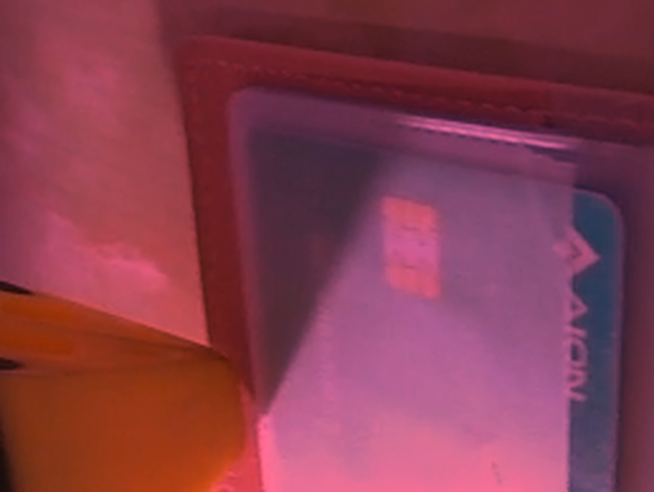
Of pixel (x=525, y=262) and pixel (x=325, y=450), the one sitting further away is pixel (x=325, y=450).
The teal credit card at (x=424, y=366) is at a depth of 114 millimetres.
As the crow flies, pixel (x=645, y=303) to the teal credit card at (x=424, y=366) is 31 millimetres.
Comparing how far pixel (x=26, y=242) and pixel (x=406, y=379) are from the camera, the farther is pixel (x=26, y=242).
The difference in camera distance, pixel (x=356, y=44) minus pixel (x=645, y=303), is 30 millimetres.
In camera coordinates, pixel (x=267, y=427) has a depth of 144 millimetres.
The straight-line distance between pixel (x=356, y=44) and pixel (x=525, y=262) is 38 millimetres.
